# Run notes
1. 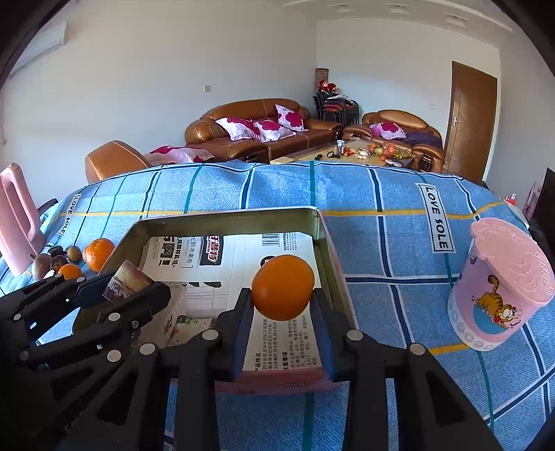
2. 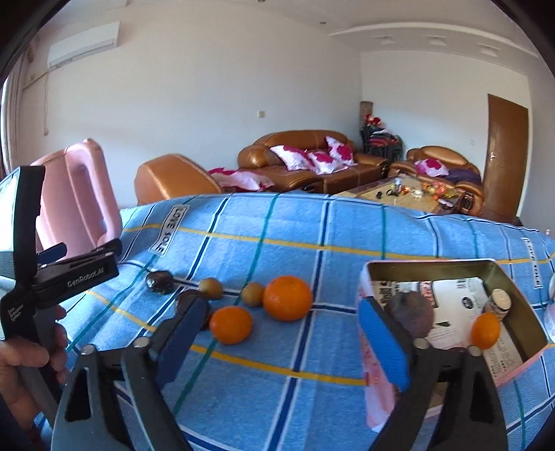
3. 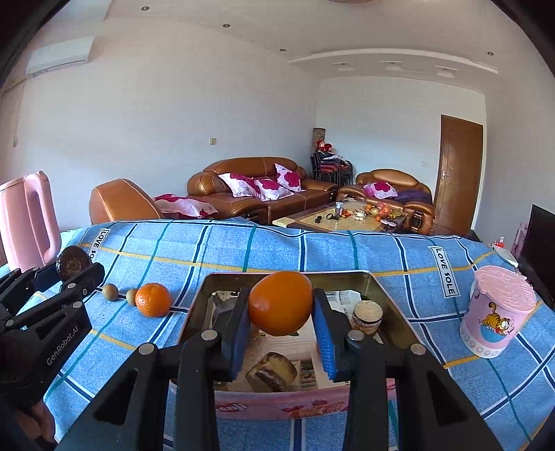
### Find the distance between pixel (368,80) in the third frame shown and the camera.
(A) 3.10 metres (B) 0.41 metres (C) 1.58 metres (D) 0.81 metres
(A)

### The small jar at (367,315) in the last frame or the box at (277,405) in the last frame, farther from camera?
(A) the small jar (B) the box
(A)

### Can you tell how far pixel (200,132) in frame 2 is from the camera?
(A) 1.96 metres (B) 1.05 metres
(A)

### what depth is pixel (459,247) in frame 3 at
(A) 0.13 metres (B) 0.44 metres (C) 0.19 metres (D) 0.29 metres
(D)

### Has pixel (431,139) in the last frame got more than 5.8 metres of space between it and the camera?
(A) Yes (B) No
(B)

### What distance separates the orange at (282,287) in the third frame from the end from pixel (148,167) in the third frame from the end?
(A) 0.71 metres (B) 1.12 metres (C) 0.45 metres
(B)

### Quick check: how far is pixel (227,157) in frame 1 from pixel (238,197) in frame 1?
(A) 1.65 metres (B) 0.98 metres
(A)

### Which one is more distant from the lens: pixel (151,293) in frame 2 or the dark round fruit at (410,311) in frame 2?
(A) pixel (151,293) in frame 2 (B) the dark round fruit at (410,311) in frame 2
(A)

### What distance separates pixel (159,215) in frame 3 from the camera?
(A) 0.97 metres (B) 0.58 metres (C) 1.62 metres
(A)

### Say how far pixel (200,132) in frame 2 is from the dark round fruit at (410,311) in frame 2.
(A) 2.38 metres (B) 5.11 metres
(A)

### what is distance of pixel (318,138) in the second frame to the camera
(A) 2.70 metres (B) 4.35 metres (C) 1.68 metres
(A)

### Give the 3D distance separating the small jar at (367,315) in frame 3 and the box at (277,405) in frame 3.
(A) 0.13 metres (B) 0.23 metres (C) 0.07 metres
(A)

